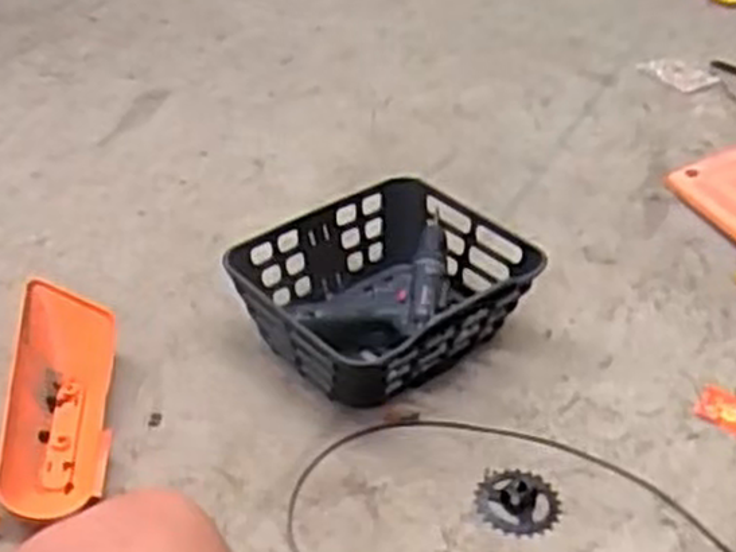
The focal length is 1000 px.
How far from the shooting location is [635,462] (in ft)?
3.627

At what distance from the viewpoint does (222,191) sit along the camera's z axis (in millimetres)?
1514

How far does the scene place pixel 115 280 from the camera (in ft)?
4.426

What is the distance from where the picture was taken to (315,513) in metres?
1.024

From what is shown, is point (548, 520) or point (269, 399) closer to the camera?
point (548, 520)

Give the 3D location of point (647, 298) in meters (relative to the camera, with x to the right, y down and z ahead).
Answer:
(0.368, 0.029, 1.339)

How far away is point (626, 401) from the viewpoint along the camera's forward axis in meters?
1.180

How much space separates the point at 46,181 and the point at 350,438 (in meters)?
0.710

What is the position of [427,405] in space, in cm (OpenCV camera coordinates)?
(6.7, 14.8, 115.0)

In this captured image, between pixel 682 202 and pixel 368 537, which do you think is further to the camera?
pixel 682 202

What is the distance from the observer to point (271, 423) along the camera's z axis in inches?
43.51

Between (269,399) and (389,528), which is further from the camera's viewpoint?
(269,399)

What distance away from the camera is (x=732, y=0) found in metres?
2.242

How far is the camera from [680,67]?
187.2 centimetres

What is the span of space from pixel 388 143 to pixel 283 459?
73.4 centimetres

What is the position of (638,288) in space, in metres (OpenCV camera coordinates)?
(0.360, 0.017, 1.352)

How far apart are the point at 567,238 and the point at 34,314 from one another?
29.64 inches

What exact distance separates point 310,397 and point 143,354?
0.223 metres

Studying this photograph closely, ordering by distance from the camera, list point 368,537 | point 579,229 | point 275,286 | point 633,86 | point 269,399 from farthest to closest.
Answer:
1. point 633,86
2. point 579,229
3. point 275,286
4. point 269,399
5. point 368,537

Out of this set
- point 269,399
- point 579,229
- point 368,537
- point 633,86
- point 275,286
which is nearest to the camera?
point 368,537

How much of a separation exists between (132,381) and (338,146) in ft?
1.993

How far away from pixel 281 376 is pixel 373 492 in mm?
201

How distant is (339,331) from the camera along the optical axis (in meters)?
1.216
